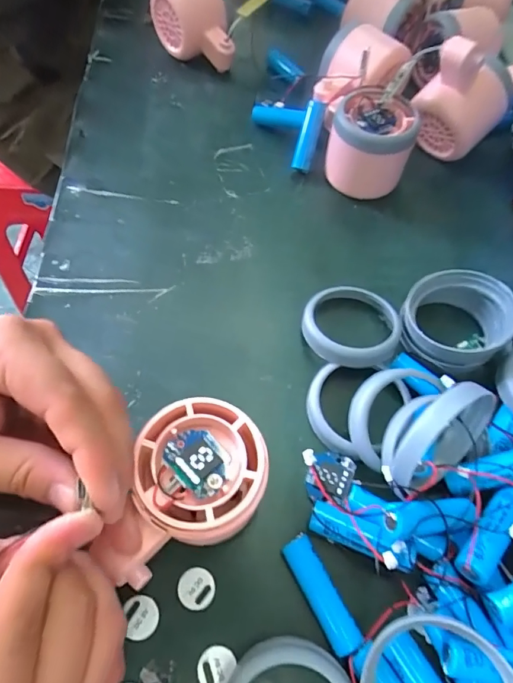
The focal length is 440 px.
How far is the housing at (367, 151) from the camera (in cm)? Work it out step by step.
Edges: (372, 86), (372, 199)
True size ≈ 8.2 cm
Apparent size = 199 − 86 = 113 px
Depth = focal length × true size ÷ apparent size = 440 × 8.2 ÷ 113 = 31.9 cm
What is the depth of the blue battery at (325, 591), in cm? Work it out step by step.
Edges: (292, 540), (353, 654)
True size ≈ 5.9 cm
Apparent size = √((353 − 292)² + (654 − 540)²) = 129 px
Depth = focal length × true size ÷ apparent size = 440 × 5.9 ÷ 129 = 20.1 cm
